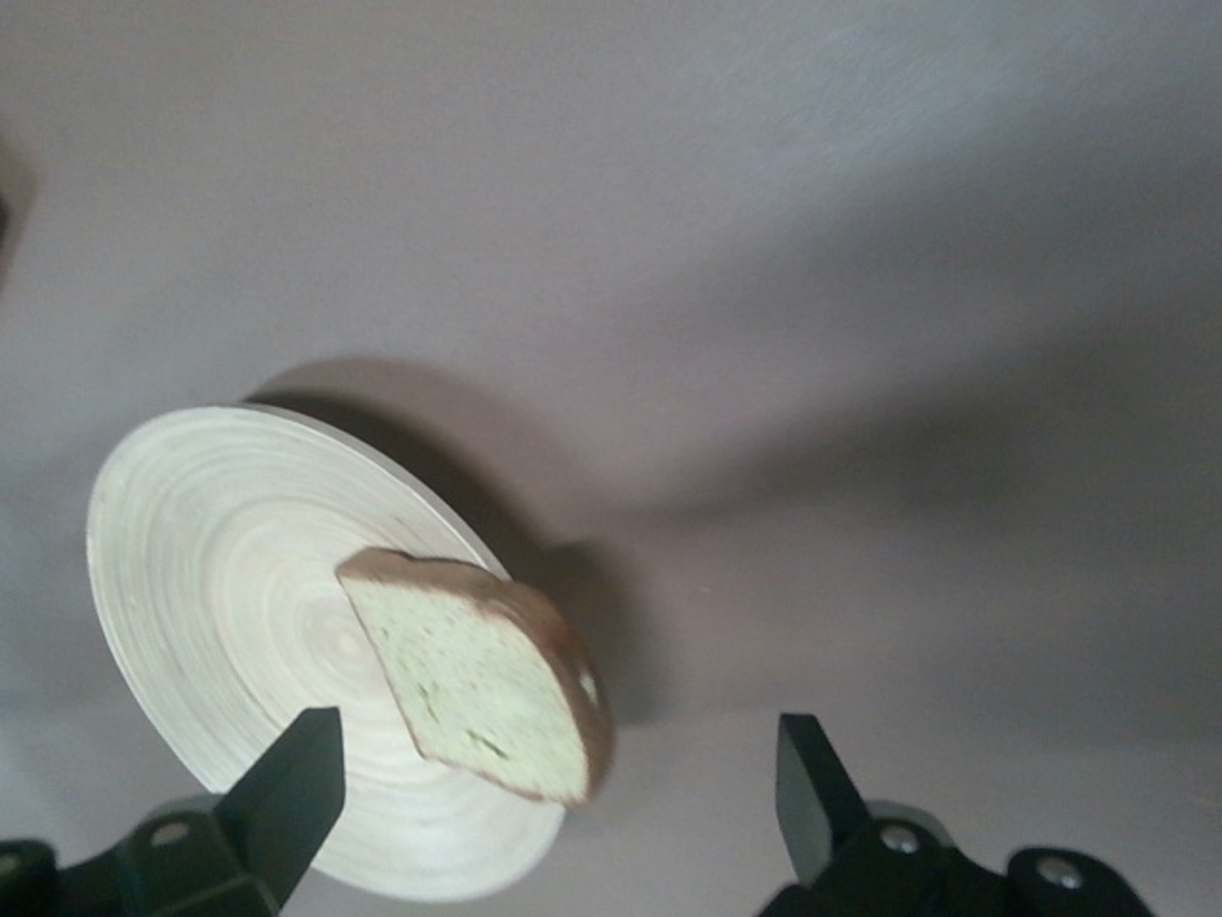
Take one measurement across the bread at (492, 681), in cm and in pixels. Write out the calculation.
Real span ≈ 11.4 cm
Opposite edges: (436, 560), (547, 799)
Span in pixels = √((547 − 436)² + (799 − 560)²) = 264 px
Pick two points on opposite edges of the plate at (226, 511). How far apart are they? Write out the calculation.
Real span ≈ 29.4 cm
Opposite edges: (122, 442), (539, 860)
Span in pixels = √((539 − 122)² + (860 − 442)²) = 590 px
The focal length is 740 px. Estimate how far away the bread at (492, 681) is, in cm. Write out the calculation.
Depth = focal length × real span / span in pixels = 740 × 11.4 / 264 = 32.0 cm
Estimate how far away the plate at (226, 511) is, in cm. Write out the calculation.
Depth = focal length × real span / span in pixels = 740 × 29.4 / 590 = 36.9 cm
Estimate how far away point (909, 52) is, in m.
0.22
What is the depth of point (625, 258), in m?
0.28
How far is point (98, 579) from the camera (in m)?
0.41
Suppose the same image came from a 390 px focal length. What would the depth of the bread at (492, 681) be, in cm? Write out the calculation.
Depth = focal length × real span / span in pixels = 390 × 11.4 / 264 = 16.8 cm
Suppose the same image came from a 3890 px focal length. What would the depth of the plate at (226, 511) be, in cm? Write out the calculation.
Depth = focal length × real span / span in pixels = 3890 × 29.4 / 590 = 193.8 cm
